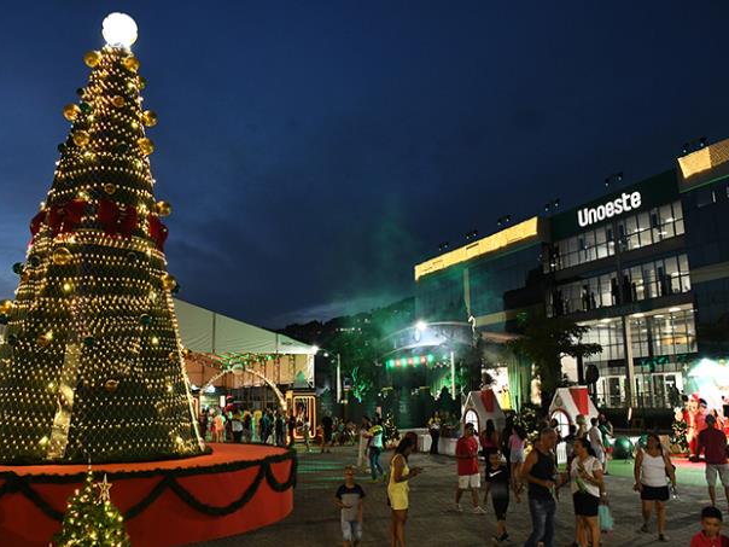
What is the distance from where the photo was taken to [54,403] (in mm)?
8271

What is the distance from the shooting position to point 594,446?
1294cm

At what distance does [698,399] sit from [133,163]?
1845 cm

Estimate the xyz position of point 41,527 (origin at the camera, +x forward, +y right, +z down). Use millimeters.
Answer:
(6884, -3756, 2950)

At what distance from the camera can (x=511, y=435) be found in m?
12.6

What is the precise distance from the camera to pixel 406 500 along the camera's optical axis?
289 inches

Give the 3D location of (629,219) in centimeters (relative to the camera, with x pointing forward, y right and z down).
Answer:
(3950, 1718, -352)

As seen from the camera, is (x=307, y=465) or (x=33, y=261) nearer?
(x=33, y=261)

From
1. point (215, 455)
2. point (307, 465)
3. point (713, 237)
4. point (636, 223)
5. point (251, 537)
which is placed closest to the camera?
point (251, 537)

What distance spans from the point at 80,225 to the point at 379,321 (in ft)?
143

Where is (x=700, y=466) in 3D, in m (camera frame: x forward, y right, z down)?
(16.89, 9.30, 5.35)

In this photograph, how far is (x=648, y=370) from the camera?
122 ft

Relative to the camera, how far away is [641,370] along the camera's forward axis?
37498 millimetres

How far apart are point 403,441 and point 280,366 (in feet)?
83.8

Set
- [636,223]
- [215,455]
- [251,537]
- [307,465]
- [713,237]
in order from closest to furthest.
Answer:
[251,537]
[215,455]
[307,465]
[713,237]
[636,223]

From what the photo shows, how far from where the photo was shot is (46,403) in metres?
8.28

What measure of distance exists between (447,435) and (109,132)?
16.6 meters

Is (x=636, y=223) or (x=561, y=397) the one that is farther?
(x=636, y=223)

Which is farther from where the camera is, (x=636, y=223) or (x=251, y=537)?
(x=636, y=223)

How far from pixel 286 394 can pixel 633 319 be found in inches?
919

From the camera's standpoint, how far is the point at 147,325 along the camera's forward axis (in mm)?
9089

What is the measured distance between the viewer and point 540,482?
6820 millimetres

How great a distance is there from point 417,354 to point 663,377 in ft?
47.9
